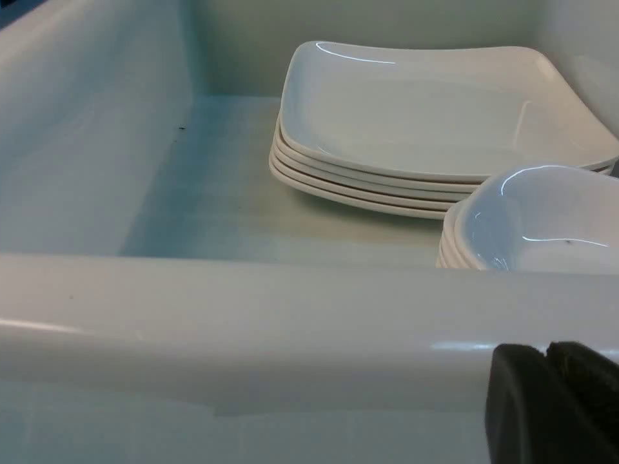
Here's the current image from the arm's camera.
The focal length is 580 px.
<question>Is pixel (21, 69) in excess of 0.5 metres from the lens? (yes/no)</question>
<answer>no</answer>
